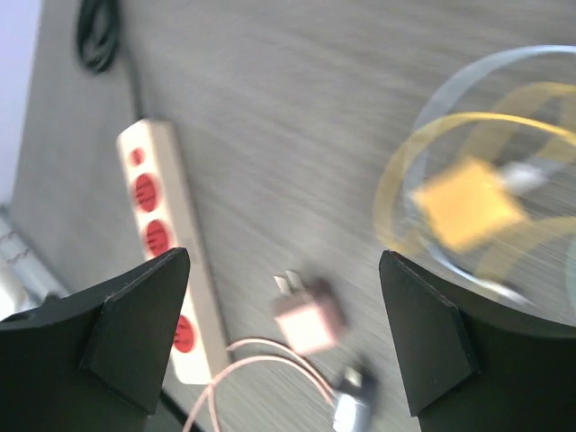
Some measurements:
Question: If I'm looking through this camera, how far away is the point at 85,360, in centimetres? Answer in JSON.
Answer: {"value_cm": 7.5}

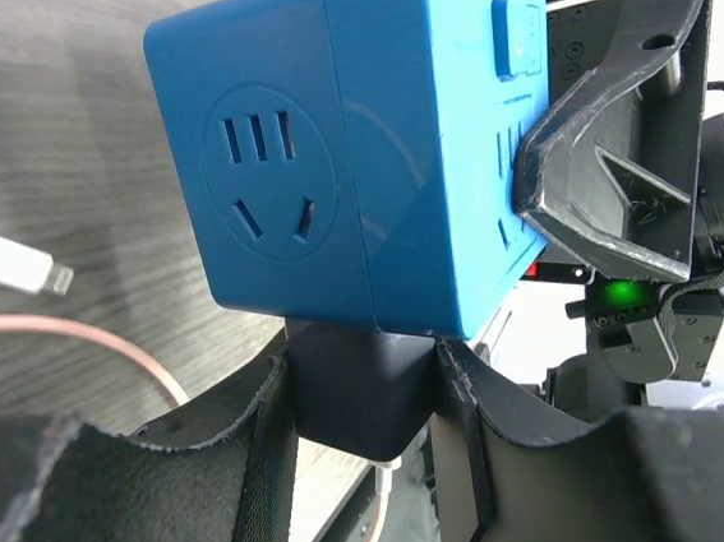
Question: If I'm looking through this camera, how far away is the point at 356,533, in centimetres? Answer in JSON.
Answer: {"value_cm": 25.6}

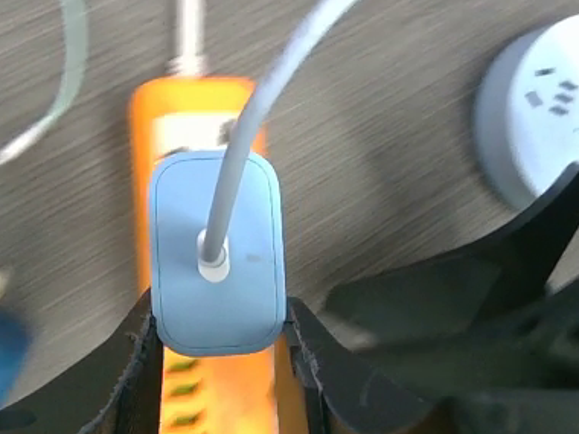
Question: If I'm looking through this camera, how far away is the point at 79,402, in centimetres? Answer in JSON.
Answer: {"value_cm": 7.8}

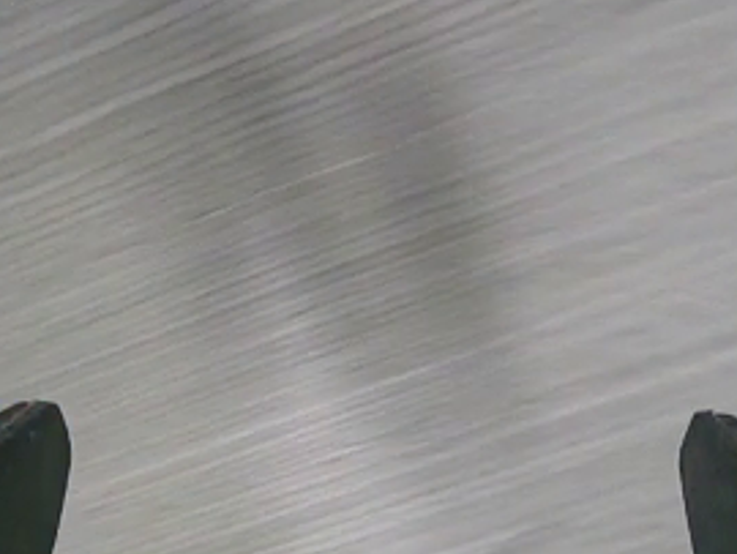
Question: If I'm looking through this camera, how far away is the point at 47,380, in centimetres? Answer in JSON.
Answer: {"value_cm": 26.7}

